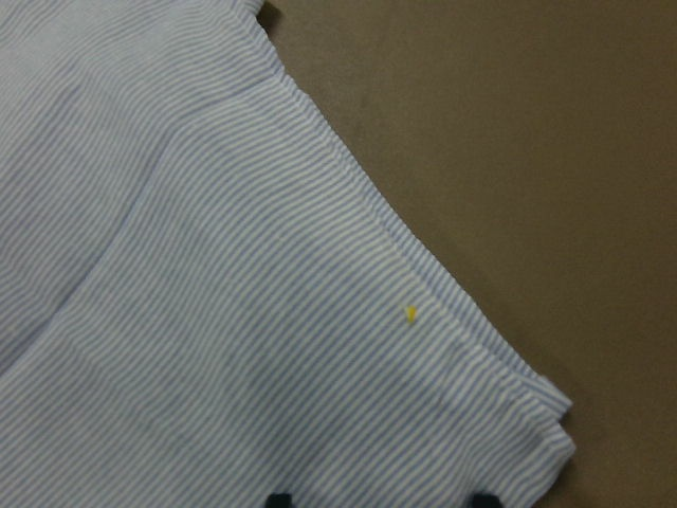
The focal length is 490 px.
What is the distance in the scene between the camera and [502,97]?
19.3cm

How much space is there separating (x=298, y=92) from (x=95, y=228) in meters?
0.088

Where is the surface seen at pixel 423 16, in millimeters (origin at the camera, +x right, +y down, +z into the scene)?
(36, -101, 209)

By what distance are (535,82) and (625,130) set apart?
1.51 inches

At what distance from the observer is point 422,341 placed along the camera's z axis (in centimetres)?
14.8

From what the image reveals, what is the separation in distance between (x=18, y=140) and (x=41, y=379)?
88 millimetres

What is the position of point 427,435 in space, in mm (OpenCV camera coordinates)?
(26, 53, 143)

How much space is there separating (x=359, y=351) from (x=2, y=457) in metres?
0.124

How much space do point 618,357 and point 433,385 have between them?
0.213ft

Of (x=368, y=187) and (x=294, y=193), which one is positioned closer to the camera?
(x=294, y=193)

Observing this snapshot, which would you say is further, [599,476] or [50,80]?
[50,80]

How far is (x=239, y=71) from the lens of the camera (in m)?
0.179

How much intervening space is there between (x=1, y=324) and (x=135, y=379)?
0.057 meters

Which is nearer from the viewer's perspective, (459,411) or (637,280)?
(459,411)

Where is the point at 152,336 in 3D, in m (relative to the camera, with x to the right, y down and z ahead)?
(-0.061, 0.027, 0.160)

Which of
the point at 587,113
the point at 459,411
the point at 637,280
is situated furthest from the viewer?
the point at 587,113

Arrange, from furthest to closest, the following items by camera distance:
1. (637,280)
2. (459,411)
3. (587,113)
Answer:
(587,113) → (637,280) → (459,411)

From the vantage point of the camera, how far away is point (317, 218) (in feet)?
0.520

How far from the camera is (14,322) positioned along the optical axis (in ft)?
0.563

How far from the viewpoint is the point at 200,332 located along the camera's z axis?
0.510ft

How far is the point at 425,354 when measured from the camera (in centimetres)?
14.7

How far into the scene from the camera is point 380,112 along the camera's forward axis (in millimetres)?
196

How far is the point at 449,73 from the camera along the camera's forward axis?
0.652ft
